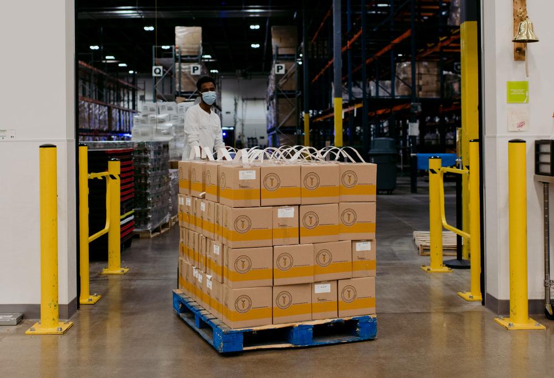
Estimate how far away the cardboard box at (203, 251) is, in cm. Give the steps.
Opposite edges: (203, 235), (202, 271)
Real size: about 27.0 cm
Size in the image = sqrt((203 - 202)^2 + (271 - 235)^2) = 36 px
Focal length: about 580 px
Distance = focal length * real size / size in the image = 580 * 27.0 / 36 = 435.0 cm
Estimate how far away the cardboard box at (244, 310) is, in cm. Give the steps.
Opposite edges: (223, 307), (272, 307)
Real size: about 32.5 cm
Size in the image = 272 - 223 = 49 px
Distance = focal length * real size / size in the image = 580 * 32.5 / 49 = 384.7 cm
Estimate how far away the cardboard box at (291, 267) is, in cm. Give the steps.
Opposite edges: (293, 245), (293, 284)
Real size: about 26.7 cm
Size in the image = 284 - 245 = 39 px
Distance = focal length * real size / size in the image = 580 * 26.7 / 39 = 397.1 cm
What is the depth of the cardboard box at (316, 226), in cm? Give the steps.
Opposite edges: (319, 204), (319, 242)
Real size: about 26.4 cm
Size in the image = 242 - 204 = 38 px
Distance = focal length * real size / size in the image = 580 * 26.4 / 38 = 402.9 cm
